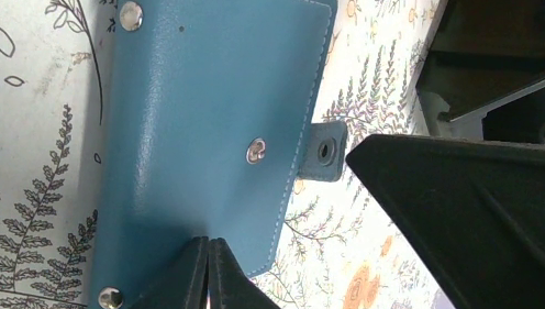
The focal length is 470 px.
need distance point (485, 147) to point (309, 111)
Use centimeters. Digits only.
5.7
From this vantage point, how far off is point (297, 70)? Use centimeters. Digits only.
15.5
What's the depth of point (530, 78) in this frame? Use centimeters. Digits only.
30.8
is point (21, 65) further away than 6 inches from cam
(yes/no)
No.
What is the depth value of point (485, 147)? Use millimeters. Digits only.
134
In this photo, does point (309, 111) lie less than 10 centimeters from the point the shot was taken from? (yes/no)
No.
